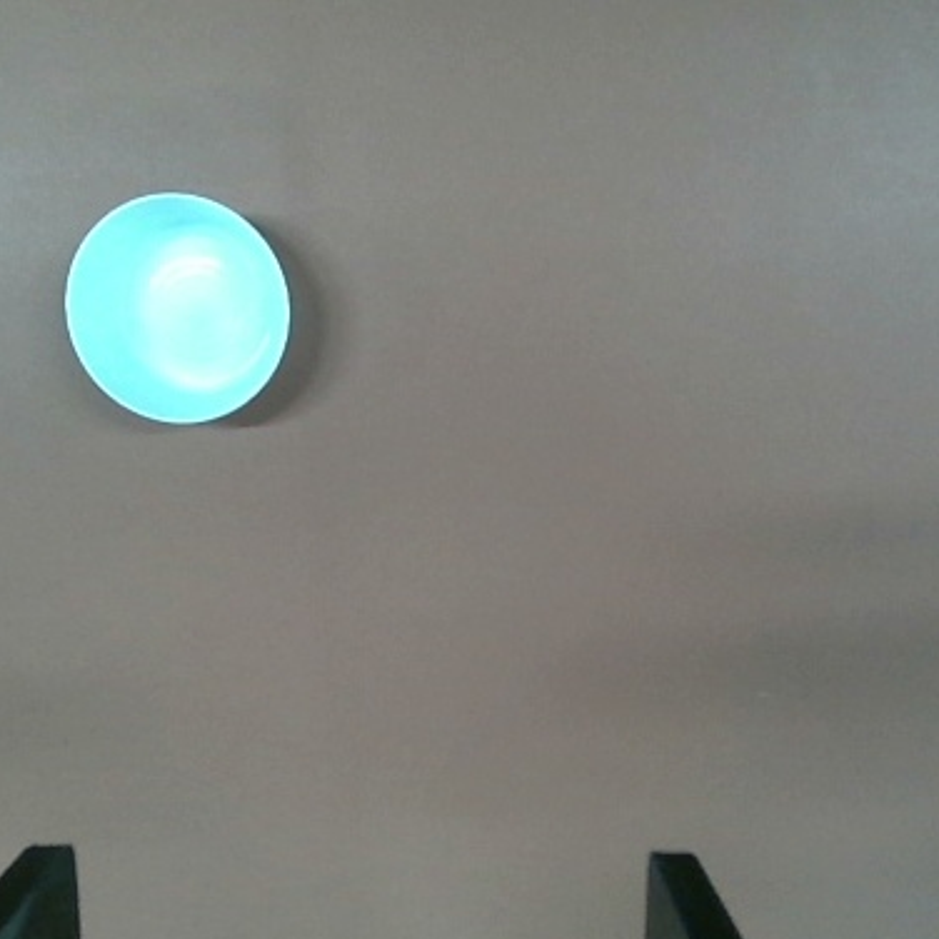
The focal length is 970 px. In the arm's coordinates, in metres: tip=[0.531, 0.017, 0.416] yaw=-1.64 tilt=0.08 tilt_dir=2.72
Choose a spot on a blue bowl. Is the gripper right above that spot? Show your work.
Blue bowl: at (178, 310)
Going straight down, the gripper lands at: (429, 489)
Gap right in the picture ≈ -0.142 m
Gap up in the picture ≈ 0.104 m
Picture right, in the arm's axes = (cos(yaw), sin(yaw)) = (cos(-1.64), sin(-1.64)) = (-0.069, -0.998)
Picture up, in the arm's axes = (-sin(yaw), cos(yaw)) = (0.998, -0.069)
Move = gap right × picture right + gap up × picture up = -0.142 × (-0.069, -0.998) + 0.104 × (0.998, -0.069) = (0.114, 0.135) m
Target = tip + move = (0.531, 0.017) + (0.114, 0.135) = (0.645, 0.152) m
Length of the move = √(0.114² + 0.135²) = 0.177 m
Lined up (within 0.02 m)? 0.177 ≥ 0.02, so no
